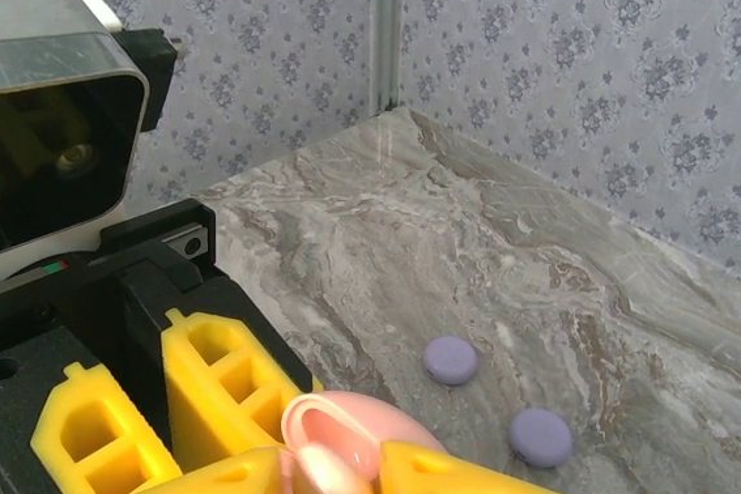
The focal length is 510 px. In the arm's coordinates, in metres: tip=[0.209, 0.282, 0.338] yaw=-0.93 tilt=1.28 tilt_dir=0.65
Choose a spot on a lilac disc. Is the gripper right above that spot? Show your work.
Lilac disc: pixel (448, 358)
Going straight down, the gripper lands at: (330, 468)
Gap right in the picture ~ 0.100 m
Gap up in the picture ~ 0.255 m
Picture right, in the arm's axes = (cos(yaw), sin(yaw)) = (cos(-0.93), sin(-0.93)) = (0.598, -0.802)
Picture up, in the arm's axes = (-sin(yaw), cos(yaw)) = (0.802, 0.598)
Move = gap right * picture right + gap up * picture up = 0.100 * (0.598, -0.802) + 0.255 * (0.802, 0.598) = (0.264, 0.072) m
Goal = tip + move = (0.209, 0.282) + (0.264, 0.072) = (0.473, 0.354) m
Distance to move = sqrt(0.264**2 + 0.072**2) = 0.274 m
Lined up (within 0.02 m)? 0.274 >= 0.02, so no
